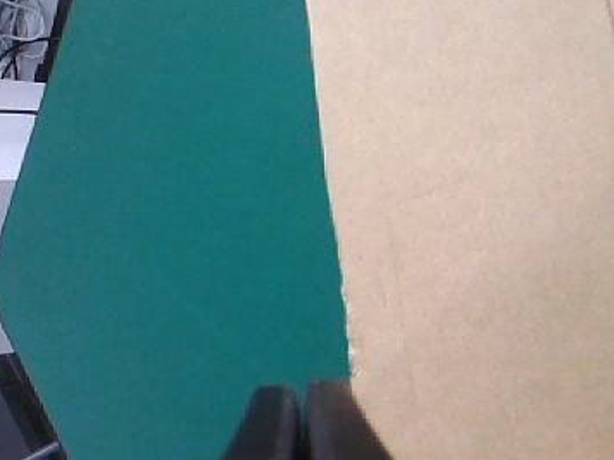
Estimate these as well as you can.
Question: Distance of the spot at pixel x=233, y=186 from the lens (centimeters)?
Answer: The spot at pixel x=233, y=186 sits about 40.8 cm away.

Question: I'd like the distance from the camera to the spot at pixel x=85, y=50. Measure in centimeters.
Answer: The spot at pixel x=85, y=50 sits about 51.0 cm away.

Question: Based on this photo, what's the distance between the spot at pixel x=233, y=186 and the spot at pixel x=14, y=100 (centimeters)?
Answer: roughly 149.7 cm

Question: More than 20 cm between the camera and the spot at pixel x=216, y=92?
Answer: Yes.

